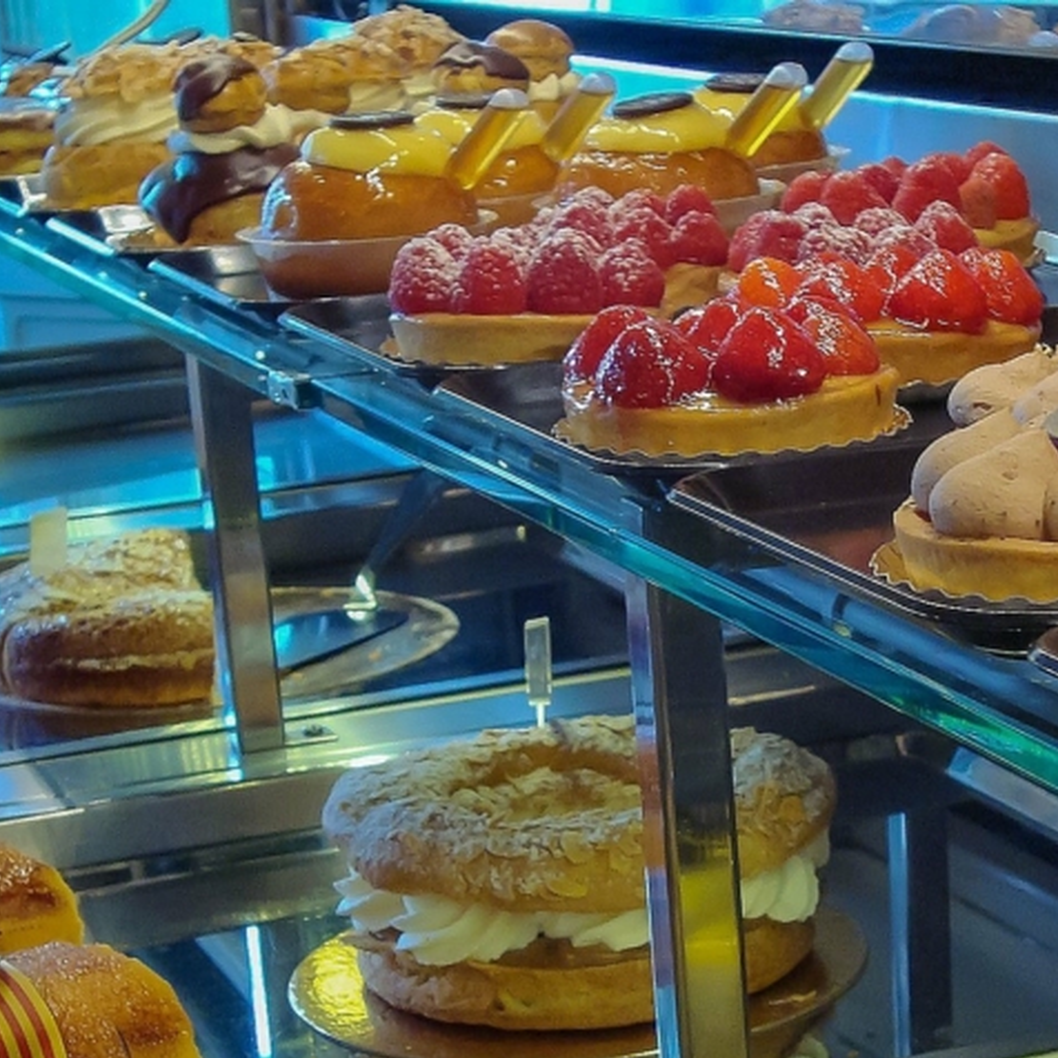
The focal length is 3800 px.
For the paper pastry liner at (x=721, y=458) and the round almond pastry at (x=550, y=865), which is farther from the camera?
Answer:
The round almond pastry
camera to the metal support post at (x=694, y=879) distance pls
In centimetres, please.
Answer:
~110.2 centimetres
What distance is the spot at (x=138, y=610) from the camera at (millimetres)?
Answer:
~1680 millimetres
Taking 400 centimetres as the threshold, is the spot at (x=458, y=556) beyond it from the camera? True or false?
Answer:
False
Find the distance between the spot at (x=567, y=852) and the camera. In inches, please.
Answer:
~49.1 inches
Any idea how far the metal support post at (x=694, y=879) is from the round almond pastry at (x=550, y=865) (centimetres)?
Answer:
~14.9 centimetres
